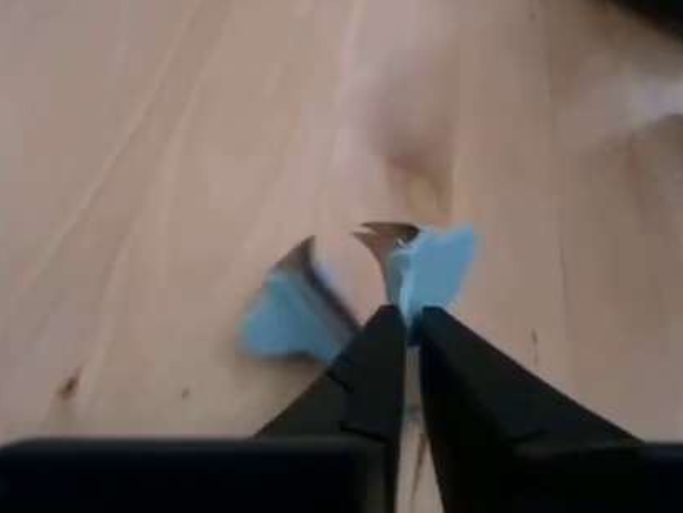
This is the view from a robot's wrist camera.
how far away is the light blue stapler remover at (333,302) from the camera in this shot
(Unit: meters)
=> 0.150 meters.
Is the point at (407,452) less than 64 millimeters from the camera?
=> No.
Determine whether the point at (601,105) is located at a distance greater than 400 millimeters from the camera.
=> No.
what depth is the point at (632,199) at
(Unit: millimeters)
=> 225 millimeters.
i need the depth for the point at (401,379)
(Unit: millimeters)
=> 75 millimeters.
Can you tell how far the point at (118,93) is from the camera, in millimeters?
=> 156 millimeters.
